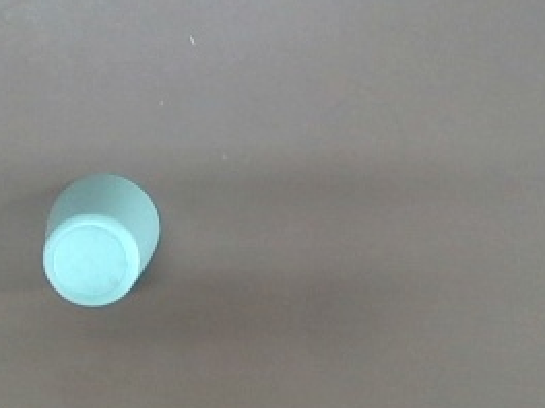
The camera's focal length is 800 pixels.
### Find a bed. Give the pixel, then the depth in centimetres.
No bed in view, so I can't say.

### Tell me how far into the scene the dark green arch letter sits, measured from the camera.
I'd need a view that shows the dark green arch letter, and this one doesn't.

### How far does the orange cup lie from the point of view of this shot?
This photo doesn't show any orange cup.

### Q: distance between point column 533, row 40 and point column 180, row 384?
Taking depth into account, point column 533, row 40 and point column 180, row 384 are 33.5 centimetres apart.

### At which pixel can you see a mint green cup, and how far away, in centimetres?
column 100, row 238, 45.3 centimetres

